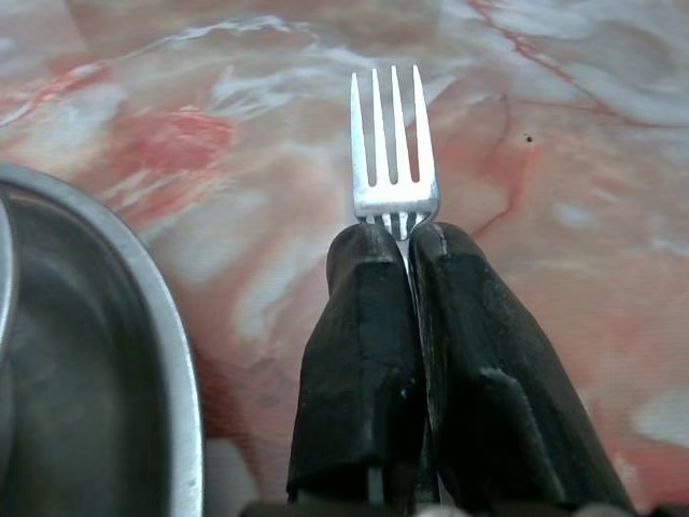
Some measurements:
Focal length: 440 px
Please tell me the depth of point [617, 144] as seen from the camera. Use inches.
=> about 6.6 inches
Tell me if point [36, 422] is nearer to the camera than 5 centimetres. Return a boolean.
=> false
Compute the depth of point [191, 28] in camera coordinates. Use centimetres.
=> about 23.6 centimetres
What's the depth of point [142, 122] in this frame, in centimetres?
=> about 17.9 centimetres
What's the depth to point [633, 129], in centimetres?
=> about 17.4 centimetres
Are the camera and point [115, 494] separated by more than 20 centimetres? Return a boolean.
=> false
